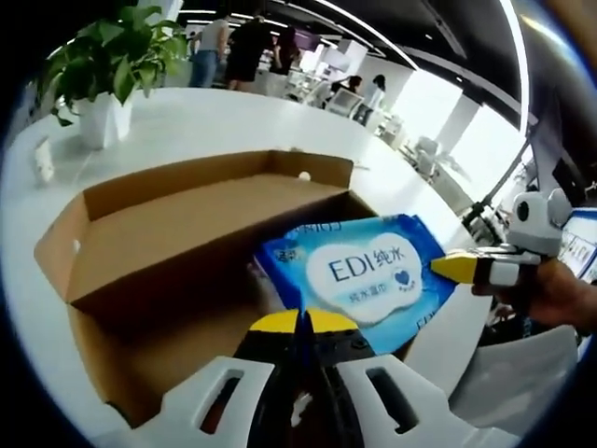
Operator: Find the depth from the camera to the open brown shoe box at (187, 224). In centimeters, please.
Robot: About 13.9 centimeters.
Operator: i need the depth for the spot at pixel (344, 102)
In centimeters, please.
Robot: About 253.6 centimeters.
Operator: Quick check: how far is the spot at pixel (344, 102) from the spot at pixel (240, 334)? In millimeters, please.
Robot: About 3128 millimeters.
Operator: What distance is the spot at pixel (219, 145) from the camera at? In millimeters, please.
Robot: About 366 millimeters.
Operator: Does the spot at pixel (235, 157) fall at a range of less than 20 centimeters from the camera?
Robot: No.
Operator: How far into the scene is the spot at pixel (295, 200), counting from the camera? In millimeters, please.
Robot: About 194 millimeters.
